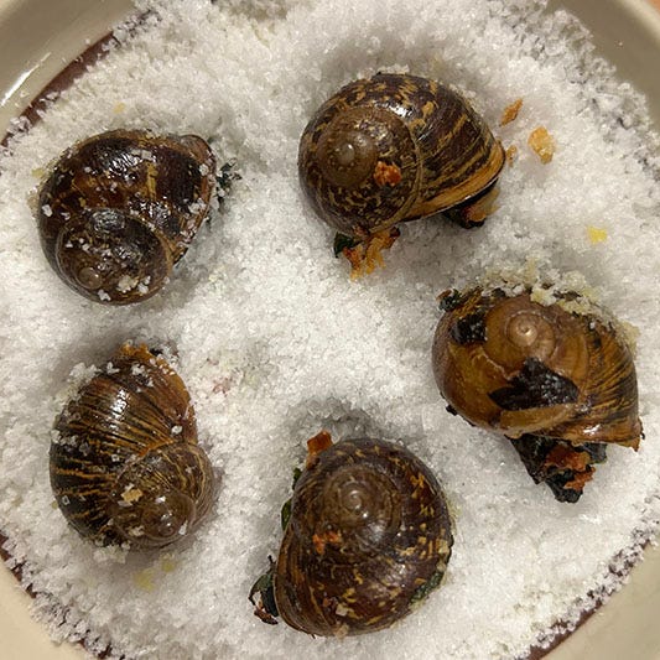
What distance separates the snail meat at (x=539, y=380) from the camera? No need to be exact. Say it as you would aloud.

thirteen centimetres

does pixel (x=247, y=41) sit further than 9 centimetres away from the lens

yes

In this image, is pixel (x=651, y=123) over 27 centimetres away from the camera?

no

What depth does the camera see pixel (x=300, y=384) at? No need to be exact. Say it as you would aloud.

fifteen centimetres

